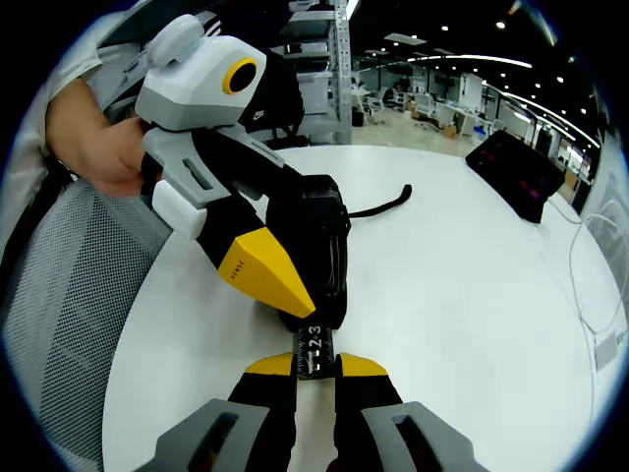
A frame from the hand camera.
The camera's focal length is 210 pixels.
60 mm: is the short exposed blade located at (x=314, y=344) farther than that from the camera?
yes
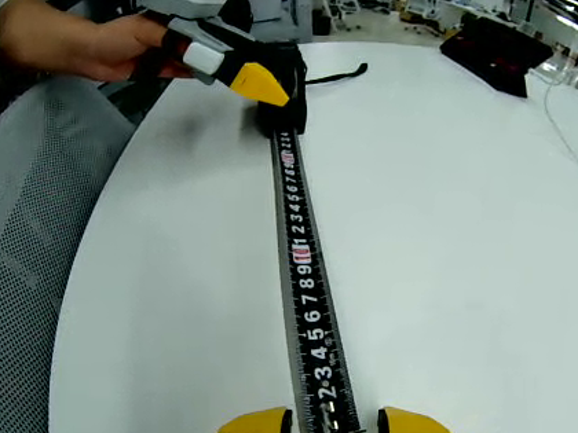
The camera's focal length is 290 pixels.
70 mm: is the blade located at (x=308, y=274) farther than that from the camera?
yes
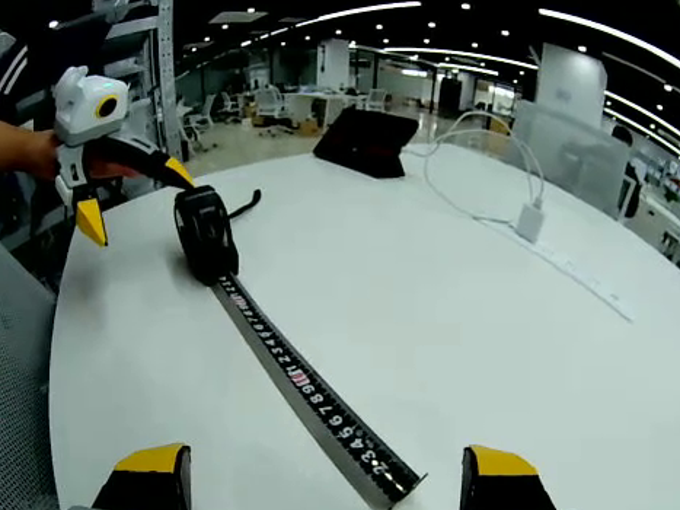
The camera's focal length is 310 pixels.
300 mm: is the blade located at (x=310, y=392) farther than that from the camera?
no
